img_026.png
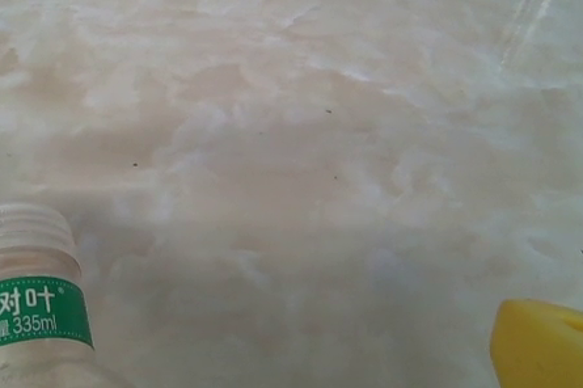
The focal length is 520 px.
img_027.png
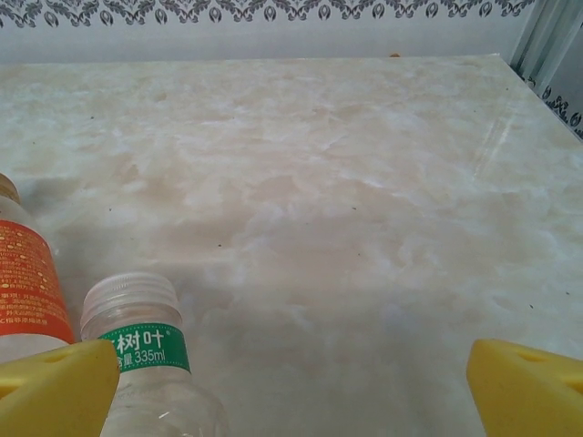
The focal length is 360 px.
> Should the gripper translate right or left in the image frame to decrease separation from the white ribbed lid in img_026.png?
Left.
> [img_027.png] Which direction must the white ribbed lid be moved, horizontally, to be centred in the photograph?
Right.
